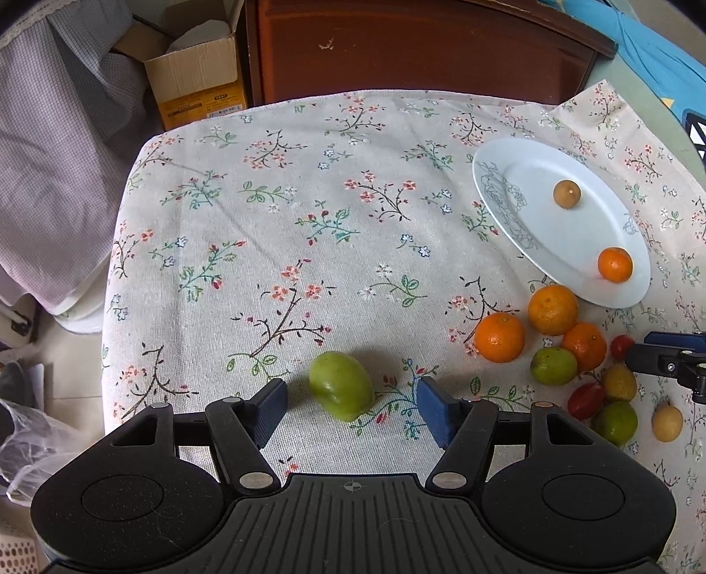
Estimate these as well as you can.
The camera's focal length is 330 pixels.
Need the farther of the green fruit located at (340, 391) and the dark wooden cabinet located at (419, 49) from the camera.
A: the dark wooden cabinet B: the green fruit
A
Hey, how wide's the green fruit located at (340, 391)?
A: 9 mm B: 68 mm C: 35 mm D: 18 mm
C
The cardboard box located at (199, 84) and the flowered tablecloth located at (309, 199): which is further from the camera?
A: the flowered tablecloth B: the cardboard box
B
